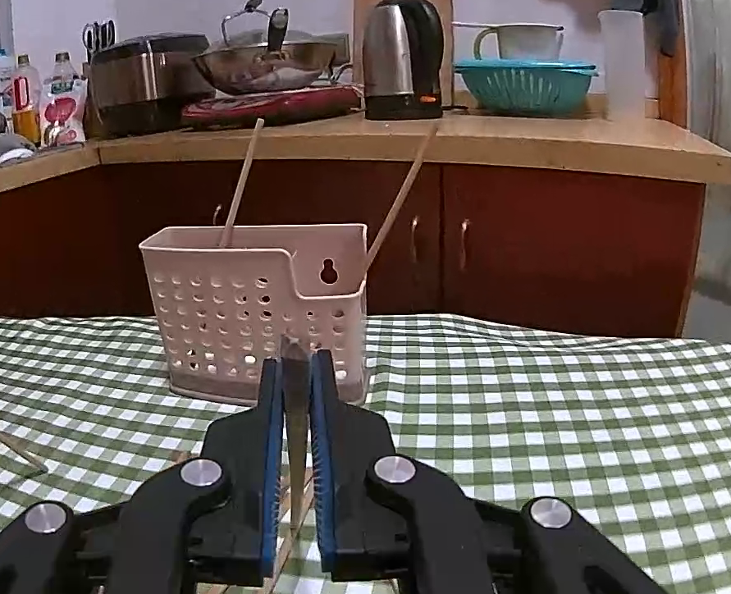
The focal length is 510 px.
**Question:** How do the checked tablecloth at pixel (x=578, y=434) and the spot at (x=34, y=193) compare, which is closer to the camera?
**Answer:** checked tablecloth at pixel (x=578, y=434)

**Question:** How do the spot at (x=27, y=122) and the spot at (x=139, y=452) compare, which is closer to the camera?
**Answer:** spot at (x=139, y=452)

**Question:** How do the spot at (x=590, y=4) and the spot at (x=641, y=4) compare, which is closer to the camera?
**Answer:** spot at (x=641, y=4)

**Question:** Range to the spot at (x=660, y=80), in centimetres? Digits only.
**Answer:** 90.9

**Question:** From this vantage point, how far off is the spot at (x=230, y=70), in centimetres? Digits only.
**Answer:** 94.2

